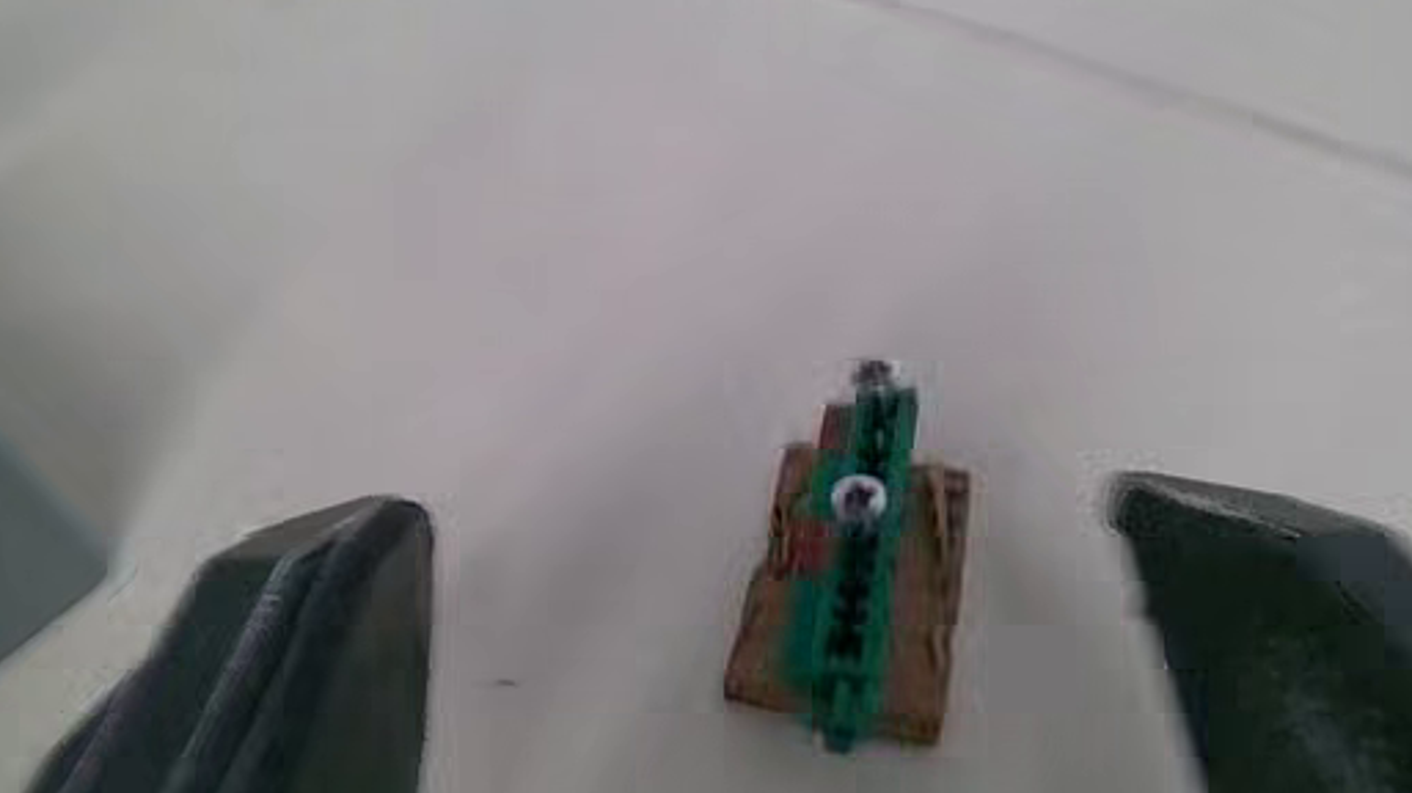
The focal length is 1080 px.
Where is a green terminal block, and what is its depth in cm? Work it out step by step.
Location: (860, 491)
Opposite edges: (823, 745), (869, 363)
Size in the image = sqrt((869 - 823)**2 + (745 - 363)**2) = 385 px
Physical size ~ 4.8 cm
Distance = focal length * physical size / size in the image = 1080 * 4.8 / 385 = 13.5 cm
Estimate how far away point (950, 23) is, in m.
0.204
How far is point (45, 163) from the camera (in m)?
0.208
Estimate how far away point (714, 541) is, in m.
0.143
